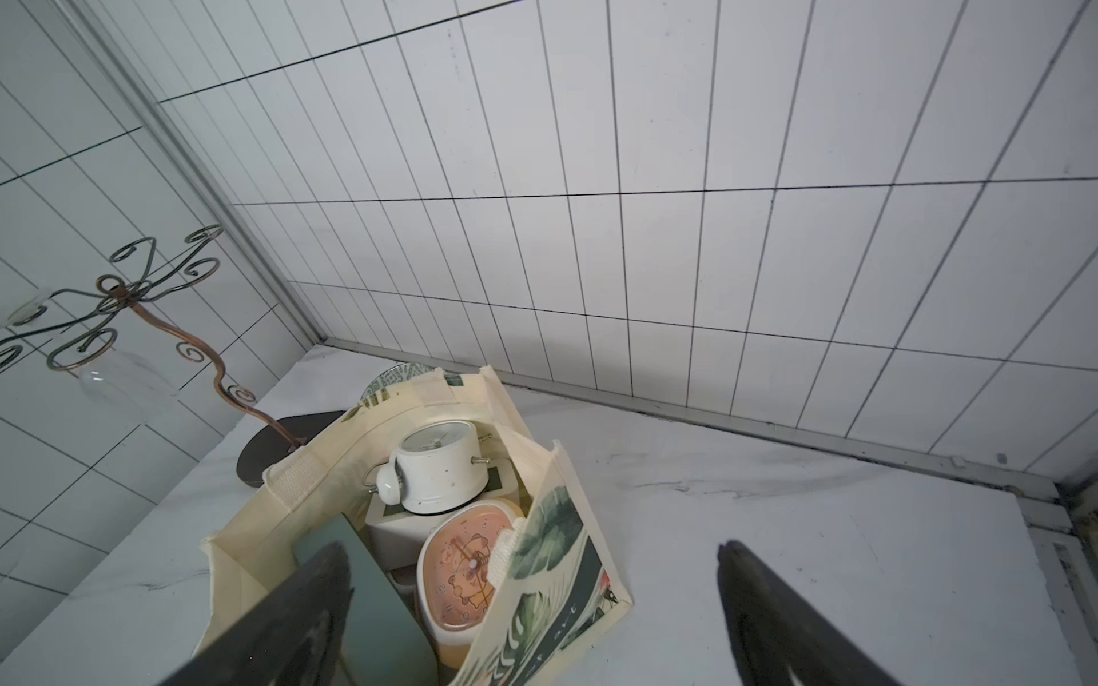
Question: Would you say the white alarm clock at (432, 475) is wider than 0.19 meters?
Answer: nope

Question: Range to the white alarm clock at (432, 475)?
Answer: I'd say 32.9 centimeters.

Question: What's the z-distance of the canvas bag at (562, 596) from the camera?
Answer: 28.2 centimeters.

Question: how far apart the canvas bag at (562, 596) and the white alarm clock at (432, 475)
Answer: Roughly 13.6 centimeters.

